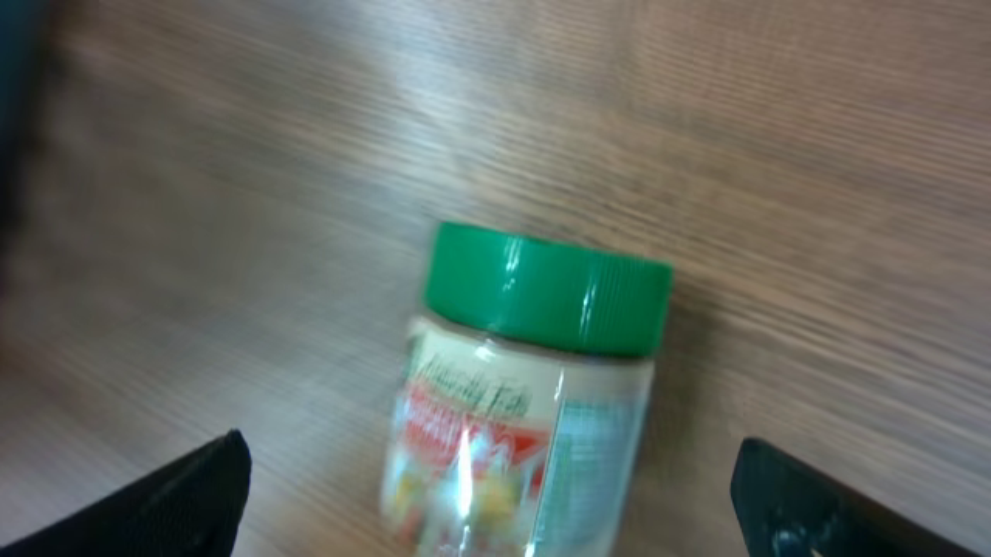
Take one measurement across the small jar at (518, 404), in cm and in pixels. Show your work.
Physical size ~ 6.5 cm
Edges: (404, 382), (639, 428)
Apparent size = sqrt((639 - 404)**2 + (428 - 382)**2) = 239 px
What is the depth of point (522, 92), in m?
0.181
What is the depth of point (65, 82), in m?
0.234
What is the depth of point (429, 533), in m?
0.126
